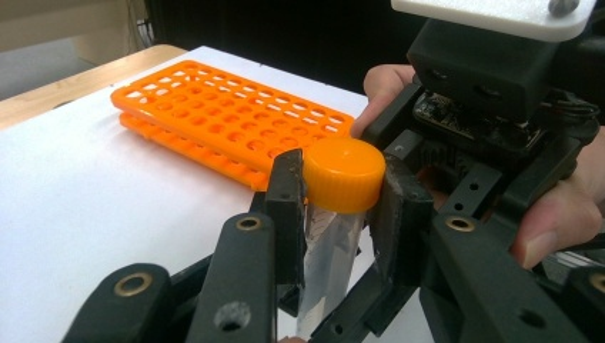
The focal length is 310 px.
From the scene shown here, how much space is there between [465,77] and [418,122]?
0.115 ft

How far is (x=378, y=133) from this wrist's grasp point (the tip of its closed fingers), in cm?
3.9

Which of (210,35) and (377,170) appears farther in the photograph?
(210,35)

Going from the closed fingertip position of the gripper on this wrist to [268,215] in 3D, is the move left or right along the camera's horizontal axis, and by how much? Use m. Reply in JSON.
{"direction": "left", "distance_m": 0.018}

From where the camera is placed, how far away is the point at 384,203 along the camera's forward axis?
88 mm

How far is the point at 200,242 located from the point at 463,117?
216 mm

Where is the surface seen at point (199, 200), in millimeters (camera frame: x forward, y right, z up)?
(291, -97, -27)

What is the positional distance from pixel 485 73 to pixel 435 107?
0.122 feet

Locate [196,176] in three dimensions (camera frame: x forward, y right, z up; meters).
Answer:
(0.314, -0.107, -0.005)

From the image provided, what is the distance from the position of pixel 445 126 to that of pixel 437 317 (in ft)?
0.26

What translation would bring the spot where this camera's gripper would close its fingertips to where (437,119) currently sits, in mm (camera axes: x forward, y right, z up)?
(15, 46, 23)

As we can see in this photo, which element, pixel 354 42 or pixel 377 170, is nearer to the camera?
pixel 377 170

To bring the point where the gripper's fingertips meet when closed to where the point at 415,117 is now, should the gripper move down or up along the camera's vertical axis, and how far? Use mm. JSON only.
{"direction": "up", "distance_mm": 25}

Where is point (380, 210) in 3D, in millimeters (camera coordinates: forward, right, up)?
(92, 23, -12)

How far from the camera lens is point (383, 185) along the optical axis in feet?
0.29

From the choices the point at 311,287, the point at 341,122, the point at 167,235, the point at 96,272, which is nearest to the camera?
the point at 311,287

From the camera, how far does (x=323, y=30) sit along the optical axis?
1.04m

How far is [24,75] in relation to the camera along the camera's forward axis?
1708mm

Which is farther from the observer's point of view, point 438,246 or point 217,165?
point 217,165

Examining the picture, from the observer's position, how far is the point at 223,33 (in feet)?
4.17

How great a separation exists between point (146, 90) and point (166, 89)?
0.067 feet

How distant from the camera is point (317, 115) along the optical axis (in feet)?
1.12

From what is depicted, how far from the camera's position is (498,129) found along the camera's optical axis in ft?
0.38

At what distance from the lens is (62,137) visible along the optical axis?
0.33 meters

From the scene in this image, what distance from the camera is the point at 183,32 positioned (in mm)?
1331

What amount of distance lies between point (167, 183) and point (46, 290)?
0.401ft

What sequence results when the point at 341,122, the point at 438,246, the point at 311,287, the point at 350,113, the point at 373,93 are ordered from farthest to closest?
the point at 350,113, the point at 341,122, the point at 373,93, the point at 311,287, the point at 438,246
